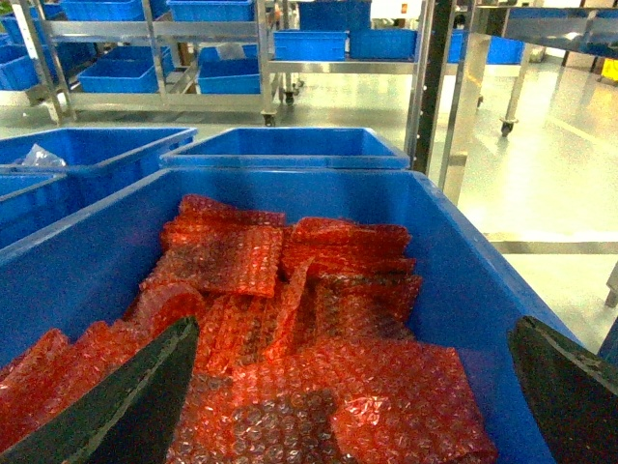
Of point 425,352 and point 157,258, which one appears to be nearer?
point 425,352

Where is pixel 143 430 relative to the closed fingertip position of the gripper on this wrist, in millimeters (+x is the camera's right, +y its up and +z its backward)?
(-42, -14, 28)

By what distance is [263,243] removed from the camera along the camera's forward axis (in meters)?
0.436

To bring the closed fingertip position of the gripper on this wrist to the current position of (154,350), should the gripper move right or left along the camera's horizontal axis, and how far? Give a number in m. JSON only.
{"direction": "left", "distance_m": 0.043}

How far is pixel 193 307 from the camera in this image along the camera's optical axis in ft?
1.083

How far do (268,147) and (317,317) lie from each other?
685 mm

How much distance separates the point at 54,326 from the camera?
292mm

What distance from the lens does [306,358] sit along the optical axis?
0.911ft

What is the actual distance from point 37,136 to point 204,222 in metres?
0.658

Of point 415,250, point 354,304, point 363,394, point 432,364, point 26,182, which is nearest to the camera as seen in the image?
point 363,394

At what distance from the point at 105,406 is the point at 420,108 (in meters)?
0.780

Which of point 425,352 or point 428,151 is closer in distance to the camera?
point 425,352

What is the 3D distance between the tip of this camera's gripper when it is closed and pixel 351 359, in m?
0.186

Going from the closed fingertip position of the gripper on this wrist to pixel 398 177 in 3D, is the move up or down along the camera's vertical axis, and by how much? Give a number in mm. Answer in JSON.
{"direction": "up", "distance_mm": 105}

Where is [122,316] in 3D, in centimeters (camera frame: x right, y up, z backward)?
(-19.3, -7.7, -38.2)

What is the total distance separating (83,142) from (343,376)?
0.984 metres

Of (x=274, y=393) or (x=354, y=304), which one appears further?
(x=354, y=304)

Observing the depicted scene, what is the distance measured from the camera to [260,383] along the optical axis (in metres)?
0.259

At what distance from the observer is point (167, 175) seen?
0.497 meters

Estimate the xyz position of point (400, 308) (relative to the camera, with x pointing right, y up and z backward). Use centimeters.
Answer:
(9.1, -7.5, -41.8)

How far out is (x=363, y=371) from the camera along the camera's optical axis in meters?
0.265

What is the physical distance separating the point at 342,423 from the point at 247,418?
58mm

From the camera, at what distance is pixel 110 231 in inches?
14.53

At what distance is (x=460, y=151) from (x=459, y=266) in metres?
0.542

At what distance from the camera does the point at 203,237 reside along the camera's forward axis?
45.8cm

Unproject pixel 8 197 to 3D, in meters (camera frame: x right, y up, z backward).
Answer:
(-0.331, 0.044, -0.413)

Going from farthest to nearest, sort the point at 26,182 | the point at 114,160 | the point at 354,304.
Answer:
the point at 114,160 > the point at 26,182 > the point at 354,304
